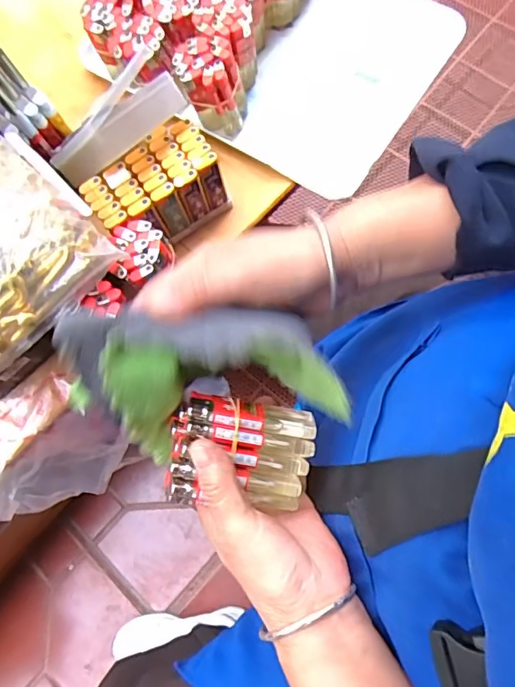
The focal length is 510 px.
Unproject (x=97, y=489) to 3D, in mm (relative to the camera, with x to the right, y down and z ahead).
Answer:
(-201, 184, 640)

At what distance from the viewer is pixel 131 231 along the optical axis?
45.9 centimetres

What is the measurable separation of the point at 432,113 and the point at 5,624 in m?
1.377

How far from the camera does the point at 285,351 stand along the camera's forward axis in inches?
9.97

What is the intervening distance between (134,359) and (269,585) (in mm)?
141

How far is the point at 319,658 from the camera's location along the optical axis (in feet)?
0.867

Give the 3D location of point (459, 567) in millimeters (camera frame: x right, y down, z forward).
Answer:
(92, 102, 232)

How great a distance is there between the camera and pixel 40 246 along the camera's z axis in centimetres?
40.0

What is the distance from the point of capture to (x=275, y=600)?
273 mm

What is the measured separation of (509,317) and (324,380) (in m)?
0.130

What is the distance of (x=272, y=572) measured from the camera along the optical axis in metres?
0.272

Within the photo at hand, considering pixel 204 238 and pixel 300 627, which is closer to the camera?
pixel 300 627

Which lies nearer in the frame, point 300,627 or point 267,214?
point 300,627

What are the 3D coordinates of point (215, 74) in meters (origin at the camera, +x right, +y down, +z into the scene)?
(-0.040, -0.258, 0.492)

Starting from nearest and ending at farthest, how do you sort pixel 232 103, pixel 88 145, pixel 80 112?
pixel 88 145 → pixel 232 103 → pixel 80 112

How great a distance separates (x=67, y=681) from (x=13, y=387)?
71.3 centimetres

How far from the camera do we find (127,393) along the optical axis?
0.289 metres

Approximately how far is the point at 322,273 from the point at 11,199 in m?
0.269

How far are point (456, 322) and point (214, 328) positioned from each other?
16.2cm

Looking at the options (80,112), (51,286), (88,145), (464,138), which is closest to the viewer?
(51,286)

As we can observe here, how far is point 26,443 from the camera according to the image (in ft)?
1.623

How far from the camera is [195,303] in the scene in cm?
26.6
